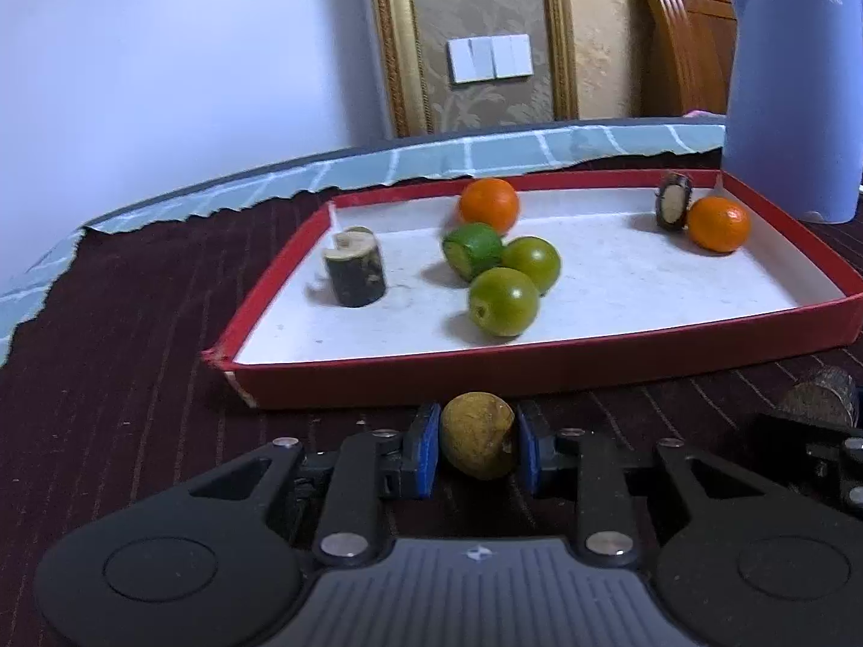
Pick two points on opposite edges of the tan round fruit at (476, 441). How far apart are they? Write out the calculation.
Real size ≈ 2.8 cm
Endpoints: (475, 392), (478, 478)
Size in the image = sqrt((478 - 475)^2 + (478 - 392)^2) = 86 px
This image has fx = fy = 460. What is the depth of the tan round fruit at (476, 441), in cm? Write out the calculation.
Distance = focal length * real size / size in the image = 460 * 2.8 / 86 = 15.0 cm
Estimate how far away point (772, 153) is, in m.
0.312
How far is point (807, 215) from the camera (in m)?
0.310
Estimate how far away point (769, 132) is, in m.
0.308
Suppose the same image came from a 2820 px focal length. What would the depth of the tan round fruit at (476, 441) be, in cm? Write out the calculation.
Distance = focal length * real size / size in the image = 2820 * 2.8 / 86 = 91.8 cm
